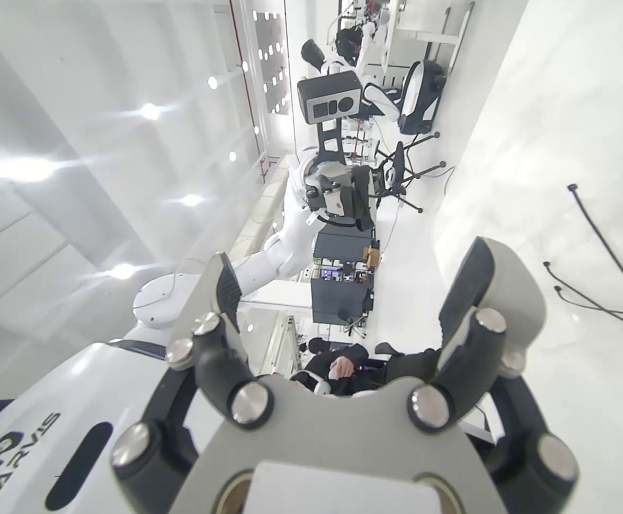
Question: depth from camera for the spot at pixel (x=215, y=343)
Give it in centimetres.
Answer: 8.2 cm

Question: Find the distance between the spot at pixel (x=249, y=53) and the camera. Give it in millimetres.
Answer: 4967 mm

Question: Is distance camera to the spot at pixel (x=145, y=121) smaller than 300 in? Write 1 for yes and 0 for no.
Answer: 1

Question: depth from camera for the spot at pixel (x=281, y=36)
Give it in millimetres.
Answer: 4771 mm

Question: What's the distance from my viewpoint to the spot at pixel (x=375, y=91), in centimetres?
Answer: 226.0 cm

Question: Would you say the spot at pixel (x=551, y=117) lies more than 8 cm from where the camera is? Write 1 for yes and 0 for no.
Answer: 1

